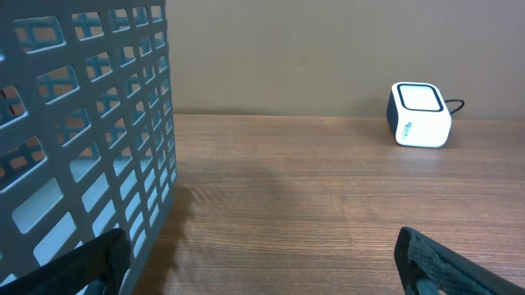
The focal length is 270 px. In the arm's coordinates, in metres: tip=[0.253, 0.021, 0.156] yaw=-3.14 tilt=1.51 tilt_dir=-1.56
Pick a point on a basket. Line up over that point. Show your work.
Basket: pixel (66, 101)
Where the gripper would land: below the picture
Error right in the picture ~ -0.099 m
Error up in the picture ~ 0.062 m
Picture right, in the arm's axes = (cos(yaw), sin(yaw)) = (cos(-3.14), sin(-3.14)) = (-1.000, -0.002)
Picture up, in the arm's axes = (-sin(yaw), cos(yaw)) = (0.002, -1.000)
Move = error right * picture right + error up * picture up = -0.099 * (-1.000, -0.002) + 0.062 * (0.002, -1.000) = (0.099, -0.062) m
Target = tip + move = (0.253, 0.021) + (0.099, -0.062) = (0.352, -0.041) m
Length of the move = sqrt(0.099**2 + (-0.062)**2) = 0.117 m
Lined up before the move (within 0.02 m)? 0.117 >= 0.02, so no
